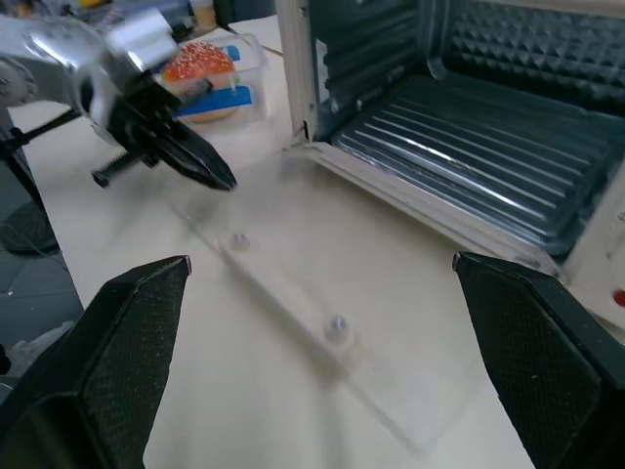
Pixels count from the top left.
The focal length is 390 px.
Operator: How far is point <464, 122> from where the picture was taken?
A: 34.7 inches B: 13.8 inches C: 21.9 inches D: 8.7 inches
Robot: B: 13.8 inches
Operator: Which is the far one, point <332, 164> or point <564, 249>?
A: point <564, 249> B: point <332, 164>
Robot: B: point <332, 164>
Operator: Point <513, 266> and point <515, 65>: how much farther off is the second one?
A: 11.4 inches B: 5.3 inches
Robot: A: 11.4 inches
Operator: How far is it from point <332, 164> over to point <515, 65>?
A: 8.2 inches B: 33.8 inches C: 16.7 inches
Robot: A: 8.2 inches
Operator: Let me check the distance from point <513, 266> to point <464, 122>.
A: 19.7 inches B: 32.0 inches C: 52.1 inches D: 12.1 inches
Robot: D: 12.1 inches
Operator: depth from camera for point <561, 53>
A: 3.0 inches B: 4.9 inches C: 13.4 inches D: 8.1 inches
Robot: C: 13.4 inches
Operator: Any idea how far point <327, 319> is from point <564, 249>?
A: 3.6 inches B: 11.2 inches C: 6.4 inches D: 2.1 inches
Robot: C: 6.4 inches
